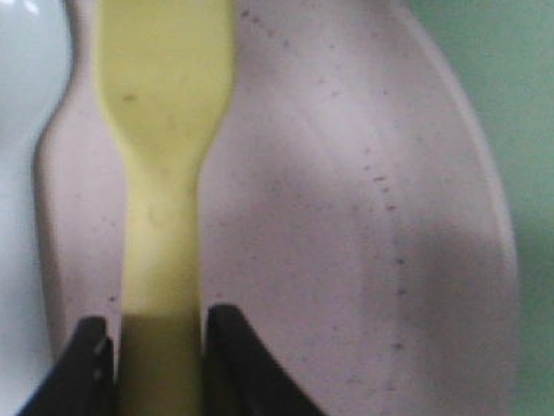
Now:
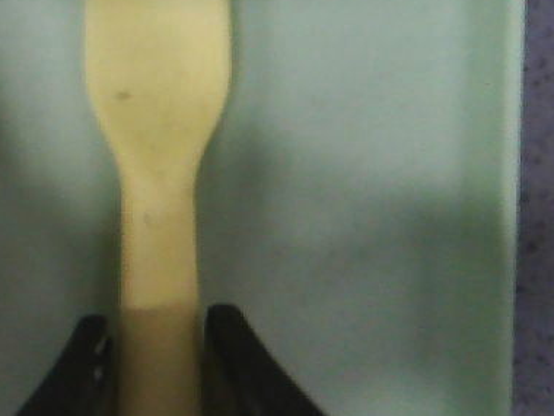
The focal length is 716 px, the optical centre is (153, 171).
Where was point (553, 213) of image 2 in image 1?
out of view
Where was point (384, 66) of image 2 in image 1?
out of view
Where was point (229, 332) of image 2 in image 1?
on the gripper
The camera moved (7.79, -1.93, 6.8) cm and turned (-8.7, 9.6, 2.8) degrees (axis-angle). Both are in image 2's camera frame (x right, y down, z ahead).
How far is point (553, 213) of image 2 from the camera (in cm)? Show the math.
Same point in image 1: out of view, so can't triangulate
Depth ≈ 14.4 cm
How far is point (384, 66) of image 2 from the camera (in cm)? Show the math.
Same point in image 1: out of view, so can't triangulate
Depth ≈ 13.4 cm
